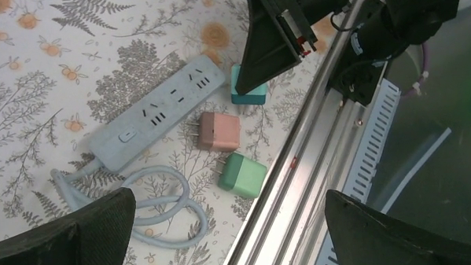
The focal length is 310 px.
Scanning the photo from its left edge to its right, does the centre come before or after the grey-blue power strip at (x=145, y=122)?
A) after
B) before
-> A) after
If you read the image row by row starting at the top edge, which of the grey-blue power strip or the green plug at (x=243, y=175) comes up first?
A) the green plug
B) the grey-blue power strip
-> B) the grey-blue power strip
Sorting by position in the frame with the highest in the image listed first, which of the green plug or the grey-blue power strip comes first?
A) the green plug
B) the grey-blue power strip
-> B) the grey-blue power strip
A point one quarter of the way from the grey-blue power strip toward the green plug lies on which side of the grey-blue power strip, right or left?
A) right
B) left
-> A) right
